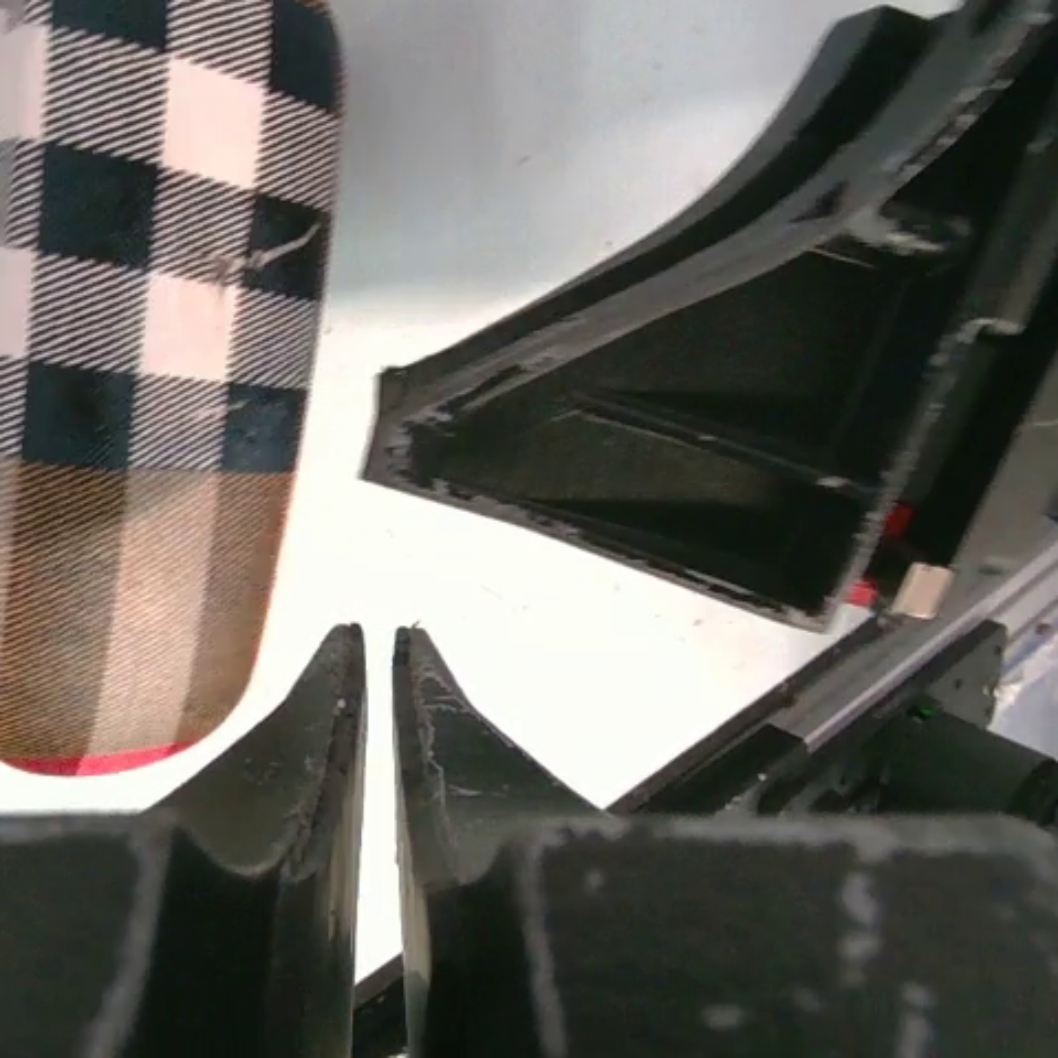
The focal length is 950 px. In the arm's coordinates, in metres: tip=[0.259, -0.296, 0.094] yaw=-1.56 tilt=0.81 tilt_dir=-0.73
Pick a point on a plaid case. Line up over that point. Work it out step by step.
Plaid case: at (159, 100)
Spot straight below the gripper: (247, 567)
Gap right in the picture ≈ -0.013 m
Gap up in the picture ≈ 0.082 m
Picture right, in the arm's axes = (cos(yaw), sin(yaw)) = (cos(-1.56), sin(-1.56)) = (0.011, -1.000)
Picture up, in the arm's axes = (-sin(yaw), cos(yaw)) = (1.000, 0.011)
Move = gap right × picture right + gap up × picture up = -0.013 × (0.011, -1.000) + 0.082 × (1.000, 0.011) = (0.082, 0.014) m
New position = tip + move = (0.259, -0.296) + (0.082, 0.014) = (0.341, -0.282) m
Length of the move = √(0.082² + 0.014²) = 0.083 m
Lined up before the move (within 0.02 m)? 0.083 ≥ 0.02, so no
